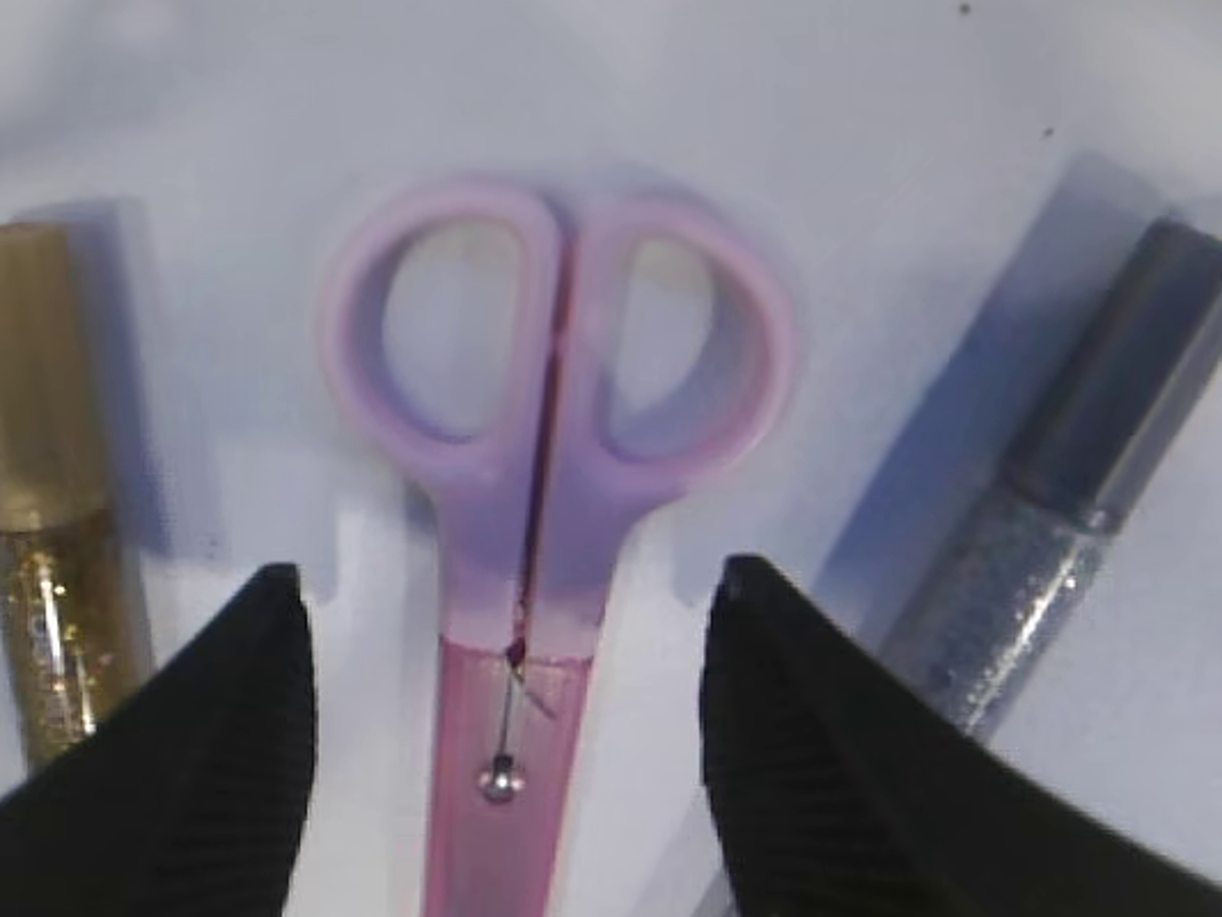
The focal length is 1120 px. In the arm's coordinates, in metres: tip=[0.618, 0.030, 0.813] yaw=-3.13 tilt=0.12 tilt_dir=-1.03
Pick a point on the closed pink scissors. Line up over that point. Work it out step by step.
Closed pink scissors: pixel (551, 450)
Spot straight below the gripper: (505, 536)
Offset right in the picture ≈ 0.005 m
Offset up in the picture ≈ 0.010 m
Picture right, in the arm's axes = (cos(yaw), sin(yaw)) = (cos(-3.13), sin(-3.13)) = (-1.000, -0.012)
Picture up, in the arm's axes = (-sin(yaw), cos(yaw)) = (0.012, -1.000)
Move = offset right × picture right + offset up × picture up = 0.005 × (-1.000, -0.012) + 0.010 × (0.012, -1.000) = (-0.005, -0.010) m
New position = tip + move = (0.618, 0.030) + (-0.005, -0.010) = (0.613, 0.020) m
Length of the move = √((-0.005)² + (-0.010)²) = 0.011 m
Lined up to begin with (within 0.02 m)? 0.011 < 0.02, so yes
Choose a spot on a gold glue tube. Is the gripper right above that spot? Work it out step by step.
Gold glue tube: pixel (44, 505)
Spot straight below the gripper: (505, 536)
Offset right in the picture ≈ -0.051 m
Offset up in the picture ≈ 0.007 m
Picture right, in the arm's axes = (cos(yaw), sin(yaw)) = (cos(-3.13), sin(-3.13)) = (-1.000, -0.012)
Picture up, in the arm's axes = (-sin(yaw), cos(yaw)) = (0.012, -1.000)
Move = offset right × picture right + offset up × picture up = -0.051 × (-1.000, -0.012) + 0.007 × (0.012, -1.000) = (0.051, -0.006) m
New position = tip + move = (0.618, 0.030) + (0.051, -0.006) = (0.669, 0.024) m
Length of the move = √(0.051² + (-0.006)²) = 0.051 m
Lined up (within 0.02 m)? 0.051 ≥ 0.02, so no
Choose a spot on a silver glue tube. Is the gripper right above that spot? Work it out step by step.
Silver glue tube: pixel (1076, 471)
Spot straight below the gripper: (505, 536)
Offset right in the picture ≈ 0.061 m
Offset up in the picture ≈ 0.012 m
Picture right, in the arm's axes = (cos(yaw), sin(yaw)) = (cos(-3.13), sin(-3.13)) = (-1.000, -0.012)
Picture up, in the arm's axes = (-sin(yaw), cos(yaw)) = (0.012, -1.000)
Move = offset right × picture right + offset up × picture up = 0.061 × (-1.000, -0.012) + 0.012 × (0.012, -1.000) = (-0.061, -0.013) m
New position = tip + move = (0.618, 0.030) + (-0.061, -0.013) = (0.557, 0.017) m
Length of the move = √((-0.061)² + (-0.013)²) = 0.062 m
Lined up (within 0.02 m)? 0.062 ≥ 0.02, so no
